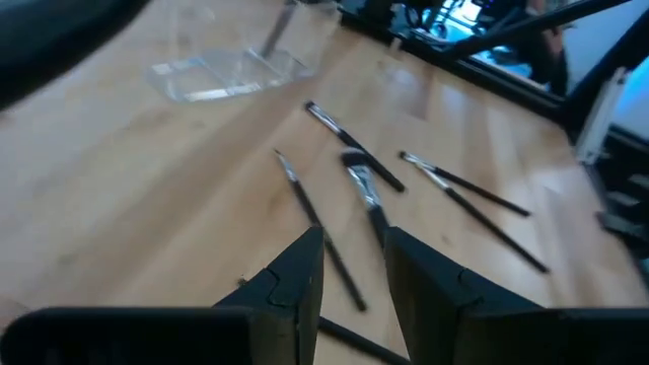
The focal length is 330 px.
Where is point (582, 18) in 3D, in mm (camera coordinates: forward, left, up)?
(509, -400, 262)

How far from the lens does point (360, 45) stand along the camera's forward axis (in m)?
0.520

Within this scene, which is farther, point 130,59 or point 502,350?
point 130,59

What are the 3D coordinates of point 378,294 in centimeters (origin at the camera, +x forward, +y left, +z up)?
(21.2, -3.3, -7.0)

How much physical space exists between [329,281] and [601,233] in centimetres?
32.6

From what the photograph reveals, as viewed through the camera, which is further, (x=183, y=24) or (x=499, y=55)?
(x=499, y=55)

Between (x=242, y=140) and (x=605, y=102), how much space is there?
537 millimetres

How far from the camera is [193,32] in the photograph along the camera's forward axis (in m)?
0.373

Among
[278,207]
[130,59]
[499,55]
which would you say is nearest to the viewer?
[278,207]

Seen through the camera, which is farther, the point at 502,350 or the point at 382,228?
the point at 382,228

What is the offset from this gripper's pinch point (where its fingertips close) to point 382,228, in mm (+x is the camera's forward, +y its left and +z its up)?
(132, -31, -12)

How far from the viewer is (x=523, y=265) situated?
0.273 m

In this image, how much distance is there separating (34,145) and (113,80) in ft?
0.292

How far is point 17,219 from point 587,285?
1.359 feet

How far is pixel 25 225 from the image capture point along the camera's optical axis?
0.593 ft

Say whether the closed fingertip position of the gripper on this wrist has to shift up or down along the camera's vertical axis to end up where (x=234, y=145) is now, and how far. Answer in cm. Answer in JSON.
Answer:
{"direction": "up", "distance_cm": 5.2}

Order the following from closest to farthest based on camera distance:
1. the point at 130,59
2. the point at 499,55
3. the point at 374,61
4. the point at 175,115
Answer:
the point at 175,115 → the point at 130,59 → the point at 374,61 → the point at 499,55

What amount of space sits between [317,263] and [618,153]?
2.241ft

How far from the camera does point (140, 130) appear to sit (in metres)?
0.243

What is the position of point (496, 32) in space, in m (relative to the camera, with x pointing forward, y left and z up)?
(0.527, -0.274, 0.249)

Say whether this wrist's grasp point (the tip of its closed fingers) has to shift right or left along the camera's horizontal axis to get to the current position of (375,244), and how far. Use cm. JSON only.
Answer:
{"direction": "right", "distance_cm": 2.5}

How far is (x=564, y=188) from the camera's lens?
15.62 inches

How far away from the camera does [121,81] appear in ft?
0.901

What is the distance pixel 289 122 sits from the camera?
0.311 meters

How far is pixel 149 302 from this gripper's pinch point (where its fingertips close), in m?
0.130

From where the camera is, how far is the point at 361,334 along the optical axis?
0.630ft

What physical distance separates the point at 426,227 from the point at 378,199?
0.149 feet
